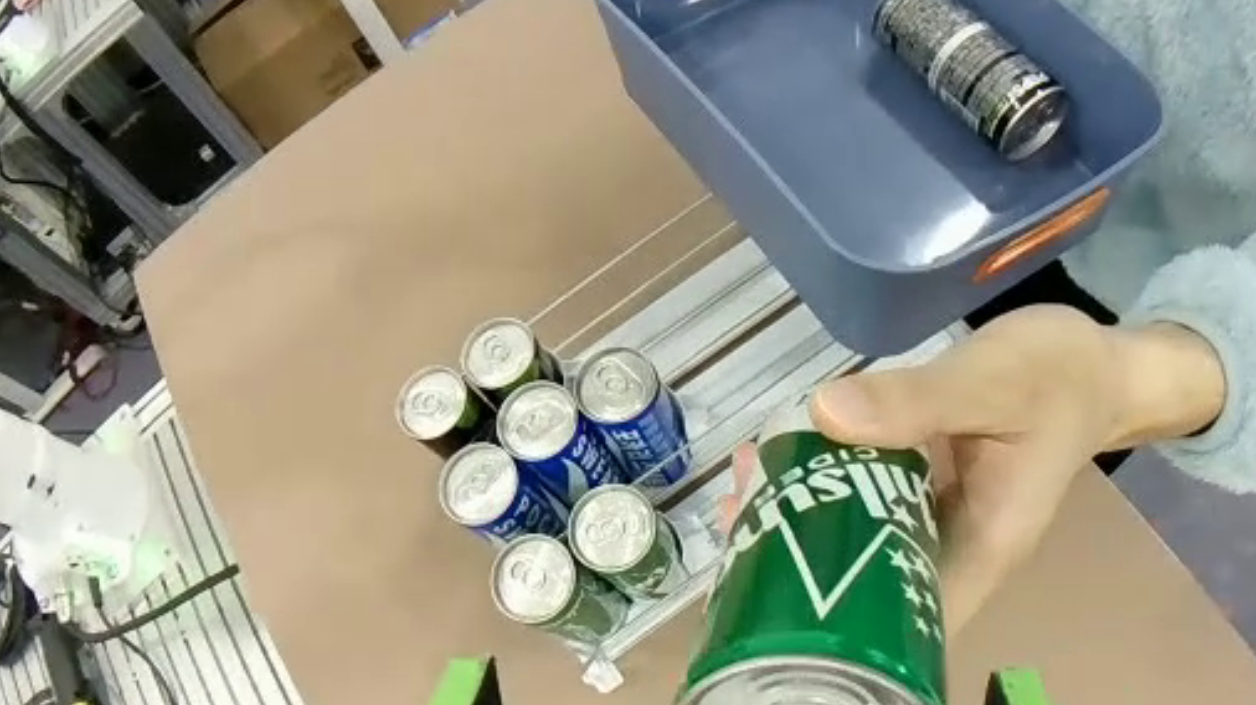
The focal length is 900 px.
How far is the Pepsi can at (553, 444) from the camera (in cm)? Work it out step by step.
Physical span ~ 4.6 cm
Endpoints: (523, 466), (586, 422)
Span in pixels = sqrt((586 - 523)**2 + (466 - 422)**2) = 77 px
Distance from the camera = focal length * physical span / span in pixels = 900 * 4.6 / 77 = 53.8 cm
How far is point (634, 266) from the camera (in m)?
0.73
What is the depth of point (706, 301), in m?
0.70
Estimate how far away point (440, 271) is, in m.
0.76
